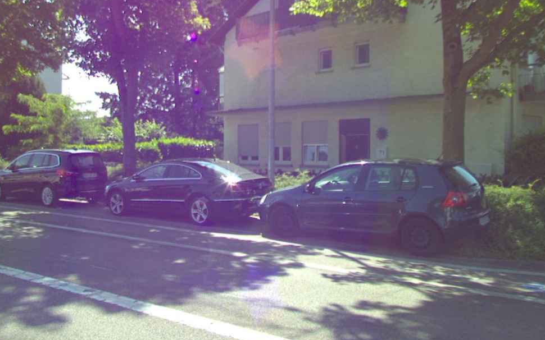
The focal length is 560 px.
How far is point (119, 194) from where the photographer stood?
1338 centimetres

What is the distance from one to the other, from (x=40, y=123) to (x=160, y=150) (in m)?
7.51

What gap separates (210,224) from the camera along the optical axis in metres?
12.0

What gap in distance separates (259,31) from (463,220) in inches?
589

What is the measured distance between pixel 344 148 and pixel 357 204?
1191 centimetres

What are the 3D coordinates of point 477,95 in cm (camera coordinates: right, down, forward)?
(432, -158, 1270)

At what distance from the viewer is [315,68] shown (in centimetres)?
2214

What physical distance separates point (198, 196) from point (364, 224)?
4.04 metres

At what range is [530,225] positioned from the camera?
993 centimetres

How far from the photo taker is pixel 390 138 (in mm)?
20161

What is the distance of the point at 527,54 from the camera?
1250cm

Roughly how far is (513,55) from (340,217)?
569cm

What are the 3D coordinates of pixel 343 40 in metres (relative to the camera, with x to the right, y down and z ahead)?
(2.59, -4.69, 21.26)

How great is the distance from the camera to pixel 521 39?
37.4 ft

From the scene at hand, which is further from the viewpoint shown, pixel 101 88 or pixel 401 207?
pixel 101 88

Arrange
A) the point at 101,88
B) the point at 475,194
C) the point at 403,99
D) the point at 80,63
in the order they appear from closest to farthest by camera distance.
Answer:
the point at 475,194
the point at 80,63
the point at 403,99
the point at 101,88

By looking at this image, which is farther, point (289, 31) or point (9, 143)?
point (9, 143)

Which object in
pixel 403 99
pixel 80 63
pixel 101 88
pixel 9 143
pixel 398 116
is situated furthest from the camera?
pixel 101 88

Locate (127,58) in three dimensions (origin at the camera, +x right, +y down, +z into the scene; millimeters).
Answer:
(-4341, -3238, 16208)

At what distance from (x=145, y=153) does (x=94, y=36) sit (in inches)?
245

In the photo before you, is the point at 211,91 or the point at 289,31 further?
the point at 211,91

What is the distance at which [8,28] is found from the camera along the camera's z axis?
2319cm

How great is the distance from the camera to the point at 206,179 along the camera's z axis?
39.3ft
